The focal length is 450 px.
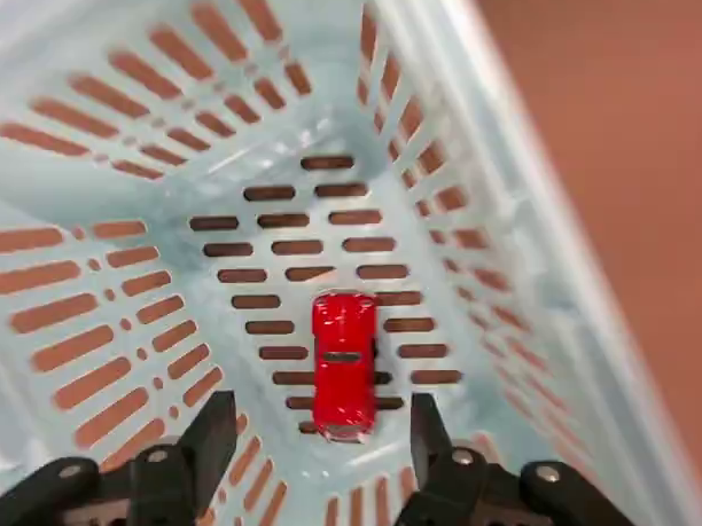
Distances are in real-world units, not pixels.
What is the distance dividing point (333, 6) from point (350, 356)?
0.208m

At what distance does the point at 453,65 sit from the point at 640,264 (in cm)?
25.3

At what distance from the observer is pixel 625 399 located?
14.4 cm

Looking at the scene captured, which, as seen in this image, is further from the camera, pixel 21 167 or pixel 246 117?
pixel 246 117

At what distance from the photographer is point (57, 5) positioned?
0.469 feet

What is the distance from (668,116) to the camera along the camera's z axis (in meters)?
0.298

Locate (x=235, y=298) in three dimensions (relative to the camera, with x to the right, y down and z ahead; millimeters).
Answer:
(-86, 27, 332)

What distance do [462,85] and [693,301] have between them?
28.2 centimetres

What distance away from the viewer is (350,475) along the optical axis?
0.332m

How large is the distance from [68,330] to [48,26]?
5.32 inches

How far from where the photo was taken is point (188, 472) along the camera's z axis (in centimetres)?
10.3

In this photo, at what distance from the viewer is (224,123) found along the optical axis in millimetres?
274

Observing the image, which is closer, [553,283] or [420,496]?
[420,496]

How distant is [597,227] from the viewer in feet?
1.016

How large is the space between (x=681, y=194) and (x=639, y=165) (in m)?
0.035

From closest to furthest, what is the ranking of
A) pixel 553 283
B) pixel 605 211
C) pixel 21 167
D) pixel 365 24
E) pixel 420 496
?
pixel 420 496 < pixel 553 283 < pixel 365 24 < pixel 21 167 < pixel 605 211

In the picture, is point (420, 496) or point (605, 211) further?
point (605, 211)

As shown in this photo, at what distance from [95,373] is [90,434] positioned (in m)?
0.031

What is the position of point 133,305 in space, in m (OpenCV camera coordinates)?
(-0.130, 0.025, 0.263)

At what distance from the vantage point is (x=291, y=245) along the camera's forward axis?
1.064 ft

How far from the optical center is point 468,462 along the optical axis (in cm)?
10.1

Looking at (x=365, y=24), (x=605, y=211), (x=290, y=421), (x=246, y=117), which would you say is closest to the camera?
(x=365, y=24)

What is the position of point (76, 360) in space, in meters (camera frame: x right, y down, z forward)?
(-0.132, 0.047, 0.210)
